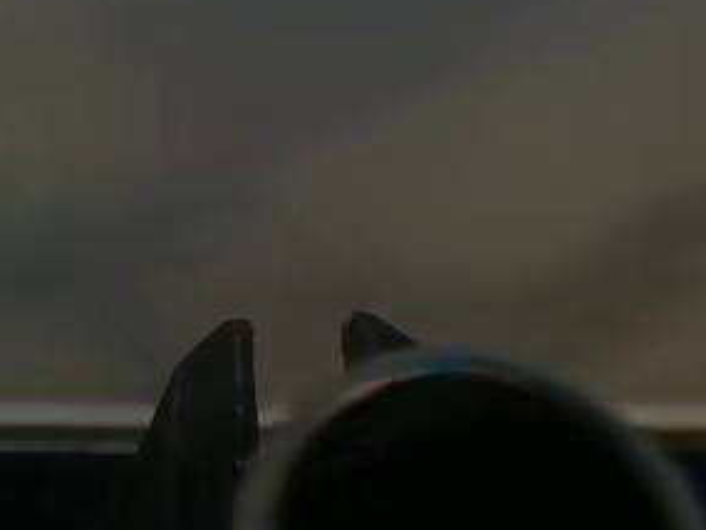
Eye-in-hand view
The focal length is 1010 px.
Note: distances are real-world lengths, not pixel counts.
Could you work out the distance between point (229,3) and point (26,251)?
about 0.154m
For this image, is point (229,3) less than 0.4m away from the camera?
yes
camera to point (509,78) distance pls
about 0.318m
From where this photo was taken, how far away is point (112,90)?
about 0.295m
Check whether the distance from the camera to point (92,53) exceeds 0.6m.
no
